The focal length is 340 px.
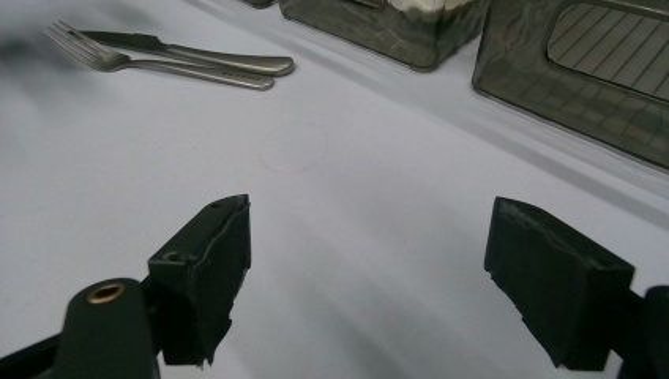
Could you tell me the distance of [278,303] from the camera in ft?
0.449

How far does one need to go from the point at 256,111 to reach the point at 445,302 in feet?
0.504

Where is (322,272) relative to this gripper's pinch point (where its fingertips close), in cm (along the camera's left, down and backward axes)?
(1.4, 2.8, -3.0)

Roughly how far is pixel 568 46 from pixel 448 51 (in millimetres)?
75

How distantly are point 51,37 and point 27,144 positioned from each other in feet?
0.514

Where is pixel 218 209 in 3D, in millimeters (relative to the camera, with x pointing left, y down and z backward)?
(28, 5, -84)

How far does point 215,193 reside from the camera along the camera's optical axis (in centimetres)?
17.6

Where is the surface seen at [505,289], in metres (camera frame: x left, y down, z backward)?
(-0.044, 0.026, -0.087)

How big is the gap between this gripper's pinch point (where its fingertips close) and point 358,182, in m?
0.058

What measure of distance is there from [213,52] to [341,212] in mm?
172

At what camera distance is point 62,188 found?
7.58 inches

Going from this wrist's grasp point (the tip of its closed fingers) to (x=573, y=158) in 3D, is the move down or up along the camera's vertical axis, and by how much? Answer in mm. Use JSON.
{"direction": "up", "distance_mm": 21}

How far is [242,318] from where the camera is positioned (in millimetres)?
135

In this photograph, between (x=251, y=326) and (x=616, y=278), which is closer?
(x=616, y=278)

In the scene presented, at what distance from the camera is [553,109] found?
174 mm

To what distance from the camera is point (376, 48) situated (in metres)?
0.231

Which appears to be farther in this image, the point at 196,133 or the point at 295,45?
the point at 295,45

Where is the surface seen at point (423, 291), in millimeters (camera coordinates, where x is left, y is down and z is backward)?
(-35, 39, -133)

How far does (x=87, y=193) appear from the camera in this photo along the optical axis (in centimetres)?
18.8

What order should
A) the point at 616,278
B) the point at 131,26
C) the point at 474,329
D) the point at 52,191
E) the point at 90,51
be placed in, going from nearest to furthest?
the point at 616,278
the point at 474,329
the point at 52,191
the point at 90,51
the point at 131,26

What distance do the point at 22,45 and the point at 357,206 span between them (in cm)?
35.8

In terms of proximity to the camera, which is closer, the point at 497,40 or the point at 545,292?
the point at 545,292

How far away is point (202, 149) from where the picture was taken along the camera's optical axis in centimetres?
19.8

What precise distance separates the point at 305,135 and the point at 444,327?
0.121 m

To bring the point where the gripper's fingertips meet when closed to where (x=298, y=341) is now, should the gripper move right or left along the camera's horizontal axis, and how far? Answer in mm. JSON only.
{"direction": "left", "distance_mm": 22}

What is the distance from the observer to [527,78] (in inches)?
6.79

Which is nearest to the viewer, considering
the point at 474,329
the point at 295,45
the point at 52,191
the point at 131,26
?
the point at 474,329
